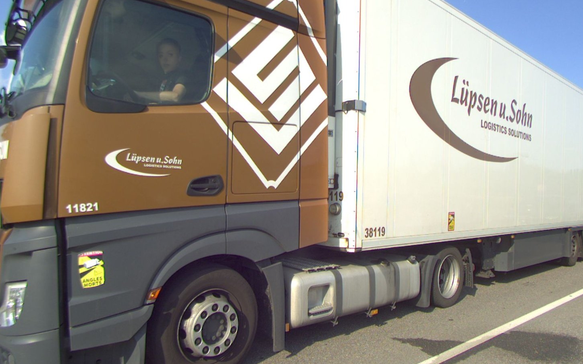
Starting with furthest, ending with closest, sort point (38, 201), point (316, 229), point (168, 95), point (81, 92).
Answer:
point (316, 229) > point (168, 95) > point (81, 92) > point (38, 201)

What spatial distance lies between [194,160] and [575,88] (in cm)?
908

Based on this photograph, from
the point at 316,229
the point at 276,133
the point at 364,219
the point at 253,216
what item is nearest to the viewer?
the point at 253,216

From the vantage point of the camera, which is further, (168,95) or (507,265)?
(507,265)

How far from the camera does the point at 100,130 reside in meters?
2.65

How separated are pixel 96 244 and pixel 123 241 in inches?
7.2

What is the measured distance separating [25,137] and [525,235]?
7.72 meters

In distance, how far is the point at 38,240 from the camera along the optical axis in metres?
2.43

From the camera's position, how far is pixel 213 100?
3.17m

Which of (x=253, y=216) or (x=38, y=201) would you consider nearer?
(x=38, y=201)

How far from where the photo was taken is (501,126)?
6.40 m

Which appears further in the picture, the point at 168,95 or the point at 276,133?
the point at 276,133

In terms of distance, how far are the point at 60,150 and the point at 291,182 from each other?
6.11 feet

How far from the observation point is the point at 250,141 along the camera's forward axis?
338 cm

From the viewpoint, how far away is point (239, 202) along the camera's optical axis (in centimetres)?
329

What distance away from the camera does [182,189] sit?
2.99m

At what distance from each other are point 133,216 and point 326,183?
1.85 m

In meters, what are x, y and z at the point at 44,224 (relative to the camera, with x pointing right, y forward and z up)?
(-1.54, 2.48, -0.26)

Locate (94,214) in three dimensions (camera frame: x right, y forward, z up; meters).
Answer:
(-1.30, 2.64, -0.20)

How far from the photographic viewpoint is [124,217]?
2.74 meters

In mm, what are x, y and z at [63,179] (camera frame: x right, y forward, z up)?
(-1441, 2526, 14)

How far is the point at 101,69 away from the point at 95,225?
1004 mm

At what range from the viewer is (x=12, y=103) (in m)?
2.70
